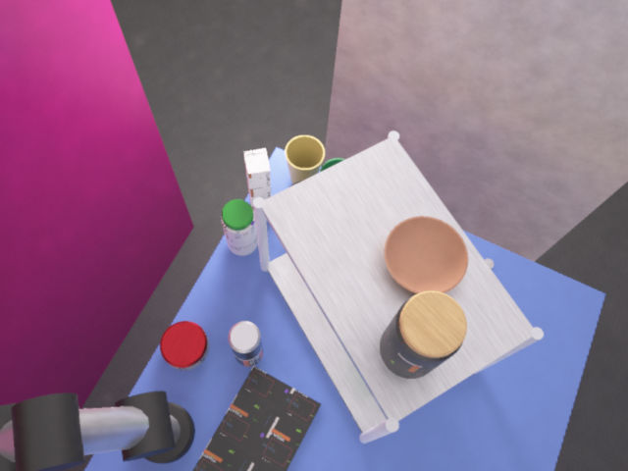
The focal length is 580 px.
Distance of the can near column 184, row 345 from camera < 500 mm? Nope
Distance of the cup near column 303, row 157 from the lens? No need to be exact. Somewhere near 1194 mm.
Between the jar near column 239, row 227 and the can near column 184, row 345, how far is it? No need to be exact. Just about 236 mm.
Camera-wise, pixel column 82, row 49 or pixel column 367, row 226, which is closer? Pixel column 367, row 226 is in front.
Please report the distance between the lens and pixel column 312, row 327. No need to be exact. Depth: 1078 mm.
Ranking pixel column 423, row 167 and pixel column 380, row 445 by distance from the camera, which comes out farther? That's pixel column 423, row 167.
